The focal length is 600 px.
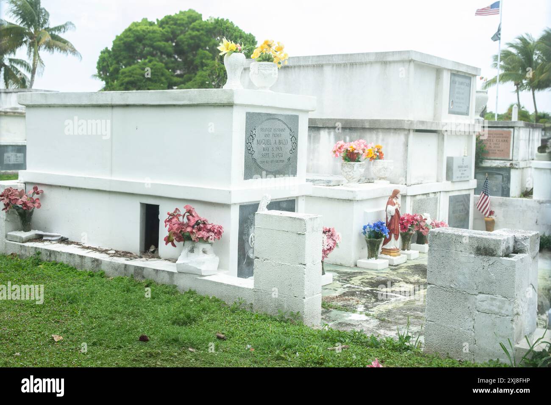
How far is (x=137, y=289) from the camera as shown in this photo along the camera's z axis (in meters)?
7.50

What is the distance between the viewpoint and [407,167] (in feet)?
40.3

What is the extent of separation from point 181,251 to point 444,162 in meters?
7.62

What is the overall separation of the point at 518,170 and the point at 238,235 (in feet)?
43.8

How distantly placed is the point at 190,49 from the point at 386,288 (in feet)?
110

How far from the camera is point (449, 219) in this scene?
46.1ft

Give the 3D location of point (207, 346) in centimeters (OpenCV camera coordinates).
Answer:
(-64, 136, 570)

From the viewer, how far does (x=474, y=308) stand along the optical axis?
548 cm

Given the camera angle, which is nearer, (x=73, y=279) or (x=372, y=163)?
(x=73, y=279)

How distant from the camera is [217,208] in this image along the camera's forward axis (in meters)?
7.98

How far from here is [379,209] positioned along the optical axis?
37.6 ft

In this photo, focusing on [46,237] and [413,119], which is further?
[413,119]

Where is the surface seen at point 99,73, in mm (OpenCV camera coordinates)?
(-11863, -8708, 40688)

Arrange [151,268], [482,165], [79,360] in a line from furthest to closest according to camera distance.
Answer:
[482,165]
[151,268]
[79,360]

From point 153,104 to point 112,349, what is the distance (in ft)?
13.2

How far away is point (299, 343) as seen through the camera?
226 inches

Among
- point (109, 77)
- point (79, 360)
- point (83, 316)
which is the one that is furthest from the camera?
point (109, 77)

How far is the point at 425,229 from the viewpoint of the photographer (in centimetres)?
1183

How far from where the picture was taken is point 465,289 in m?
5.51

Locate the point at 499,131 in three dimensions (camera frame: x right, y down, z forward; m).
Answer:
(7.12, -2.26, 19.17)

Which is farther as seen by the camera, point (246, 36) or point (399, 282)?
point (246, 36)

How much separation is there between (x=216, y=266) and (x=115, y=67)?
3381 centimetres

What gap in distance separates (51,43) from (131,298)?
33.1 m
